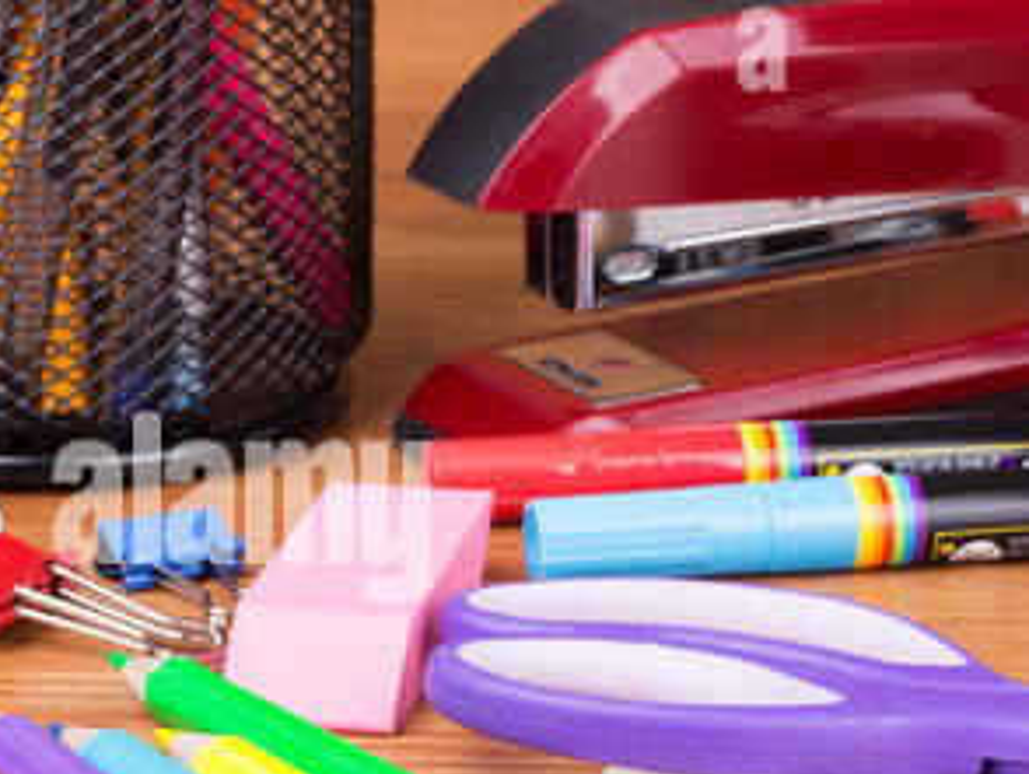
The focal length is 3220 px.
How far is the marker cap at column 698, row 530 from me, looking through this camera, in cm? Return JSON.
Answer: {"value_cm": 47.0}
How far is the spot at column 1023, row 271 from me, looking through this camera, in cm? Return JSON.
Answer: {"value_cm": 56.0}
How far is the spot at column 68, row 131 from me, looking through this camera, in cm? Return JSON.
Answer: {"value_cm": 48.9}
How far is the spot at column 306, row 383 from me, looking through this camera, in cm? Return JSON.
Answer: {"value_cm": 53.9}
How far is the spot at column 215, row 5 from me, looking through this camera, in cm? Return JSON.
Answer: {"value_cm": 49.0}
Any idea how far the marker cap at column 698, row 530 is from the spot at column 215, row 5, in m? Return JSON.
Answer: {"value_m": 0.109}
